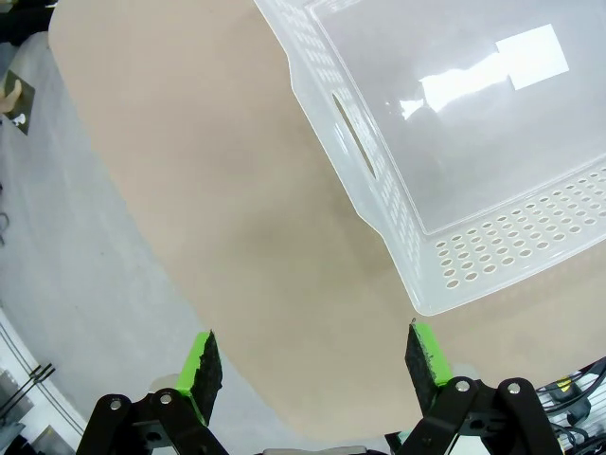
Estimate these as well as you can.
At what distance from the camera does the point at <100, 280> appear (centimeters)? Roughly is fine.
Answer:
143 cm
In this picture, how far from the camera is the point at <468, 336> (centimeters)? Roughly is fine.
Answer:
28 cm
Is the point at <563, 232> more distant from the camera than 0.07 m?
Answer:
yes
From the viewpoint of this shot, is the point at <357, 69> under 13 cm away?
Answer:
no
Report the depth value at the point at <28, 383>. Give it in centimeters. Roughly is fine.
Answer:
201 cm
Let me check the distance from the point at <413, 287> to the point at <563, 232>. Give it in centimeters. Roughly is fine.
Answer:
10 cm
